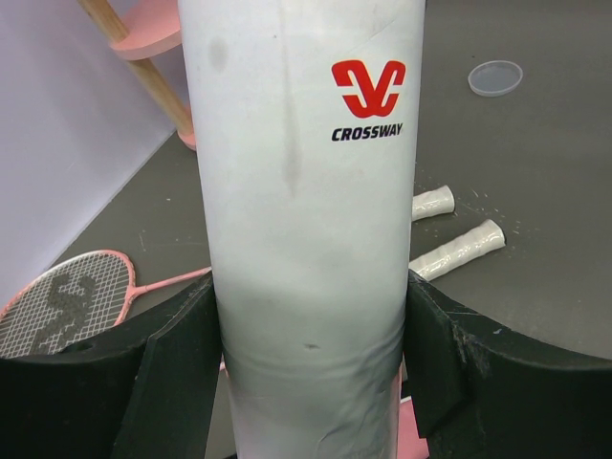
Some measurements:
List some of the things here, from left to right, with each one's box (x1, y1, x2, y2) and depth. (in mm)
1. pink badminton racket: [0, 251, 210, 358], 516 mm
2. pink wooden shelf rack: [78, 0, 195, 149], 477 mm
3. clear plastic lid: [468, 60, 523, 98], 505 mm

